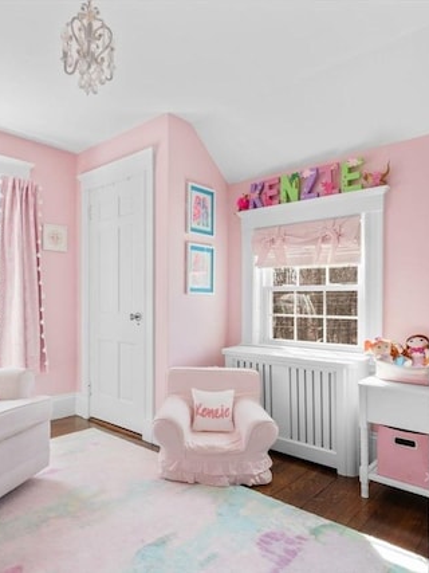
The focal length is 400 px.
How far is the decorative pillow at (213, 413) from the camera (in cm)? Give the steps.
Edge pixels: (213, 390), (213, 432)
Actual span ≈ 27.0 cm
Span in pixels = 432 − 390 = 42 px
Depth = focal length × actual span / span in pixels = 400 × 27.0 / 42 = 257.1 cm
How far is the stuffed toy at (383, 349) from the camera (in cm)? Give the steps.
Edge pixels: (363, 344), (402, 355)
Actual span ≈ 24.0 cm
Span in pixels = √((402 − 363)² + (355 − 344)²) = 41 px
Depth = focal length × actual span / span in pixels = 400 × 24.0 / 41 = 234.1 cm
